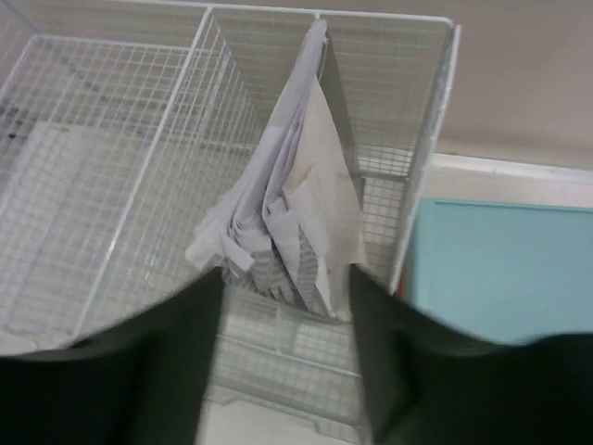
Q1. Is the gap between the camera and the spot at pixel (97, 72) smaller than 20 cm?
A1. no

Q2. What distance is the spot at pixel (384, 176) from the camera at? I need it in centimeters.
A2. Somewhere near 48.3 cm.

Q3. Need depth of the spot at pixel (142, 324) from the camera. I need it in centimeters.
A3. 8.7 cm, roughly.

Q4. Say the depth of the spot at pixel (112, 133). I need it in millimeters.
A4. I'd estimate 564 mm.

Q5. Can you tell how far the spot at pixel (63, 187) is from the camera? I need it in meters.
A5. 0.554 m.

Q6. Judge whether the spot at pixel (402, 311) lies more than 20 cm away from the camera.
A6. no

